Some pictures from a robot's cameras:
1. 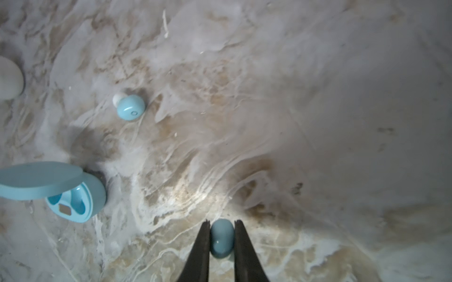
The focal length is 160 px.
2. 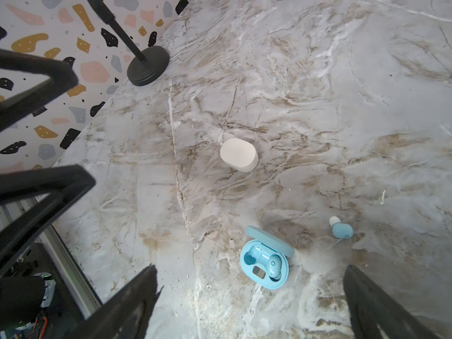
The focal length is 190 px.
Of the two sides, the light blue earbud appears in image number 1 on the left.
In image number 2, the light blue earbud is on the right.
